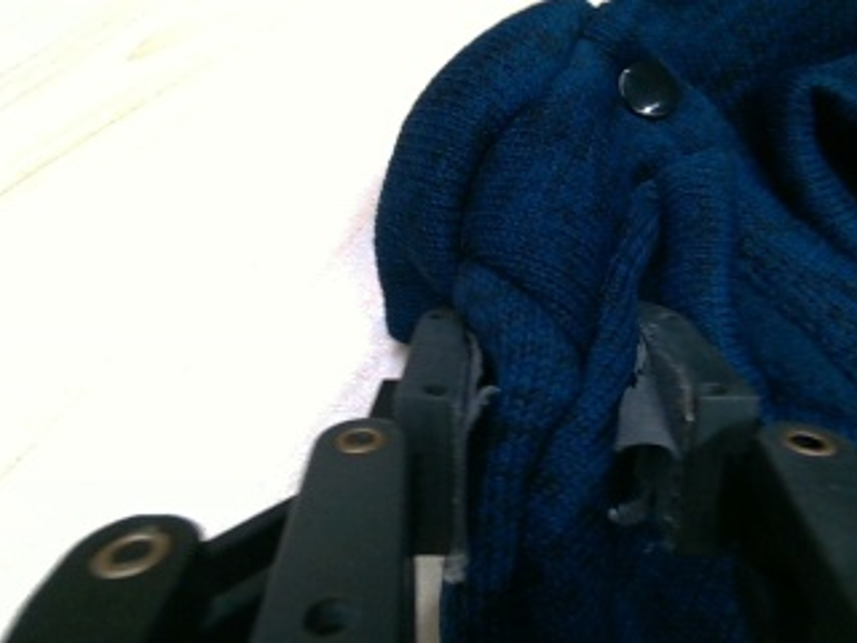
The dark snap button measures 1 cm across.
The z-distance from the camera to the dark snap button is 10 cm.
